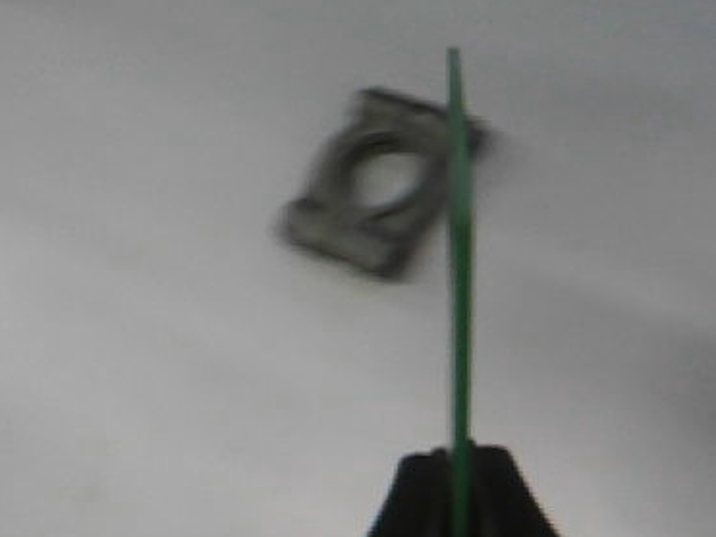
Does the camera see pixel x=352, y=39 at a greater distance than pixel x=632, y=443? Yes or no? Yes.
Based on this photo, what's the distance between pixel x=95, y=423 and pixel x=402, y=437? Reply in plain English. ~89mm
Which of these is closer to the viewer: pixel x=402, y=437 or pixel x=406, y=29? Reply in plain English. Pixel x=402, y=437 is nearer.
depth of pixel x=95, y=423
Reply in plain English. Pixel x=95, y=423 sits about 278mm away.
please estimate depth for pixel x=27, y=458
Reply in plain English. Pixel x=27, y=458 sits about 279mm away.
